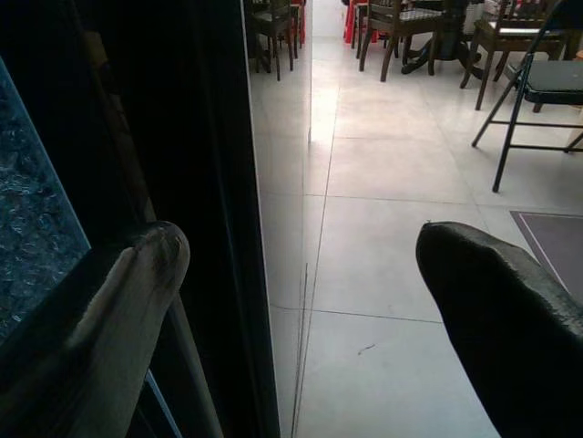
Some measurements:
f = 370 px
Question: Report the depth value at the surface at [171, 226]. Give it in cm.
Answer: Roughly 9.7 cm from the viewpoint.

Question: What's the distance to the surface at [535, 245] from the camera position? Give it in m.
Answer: Maybe 1.146 m.

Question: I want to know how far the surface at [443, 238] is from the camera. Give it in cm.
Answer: Roughly 8.9 cm from the viewpoint.

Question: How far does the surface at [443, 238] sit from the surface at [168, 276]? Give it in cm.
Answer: Looks like 6.8 cm.

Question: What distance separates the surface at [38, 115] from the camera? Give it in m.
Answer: Around 0.133 m.

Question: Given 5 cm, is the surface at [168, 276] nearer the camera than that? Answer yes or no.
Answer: no

